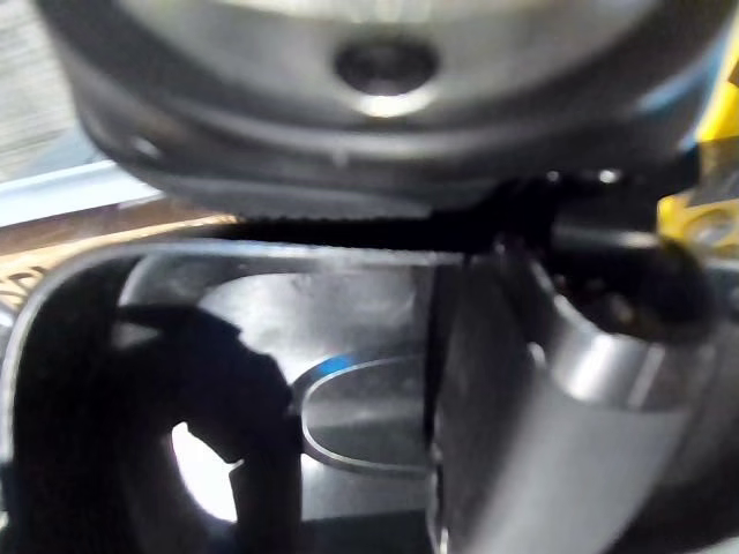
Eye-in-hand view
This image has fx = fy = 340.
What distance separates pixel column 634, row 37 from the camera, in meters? It's 0.072 meters away.
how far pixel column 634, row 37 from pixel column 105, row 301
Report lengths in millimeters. Around 146 millimeters, point to point.
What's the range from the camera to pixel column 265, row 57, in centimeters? 7.3 centimeters from the camera.
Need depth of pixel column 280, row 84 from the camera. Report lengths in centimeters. 7.3 centimeters, roughly.
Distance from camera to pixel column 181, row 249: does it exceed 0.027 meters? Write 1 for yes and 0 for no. 1
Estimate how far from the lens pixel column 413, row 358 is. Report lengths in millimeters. Approximately 155 millimeters.
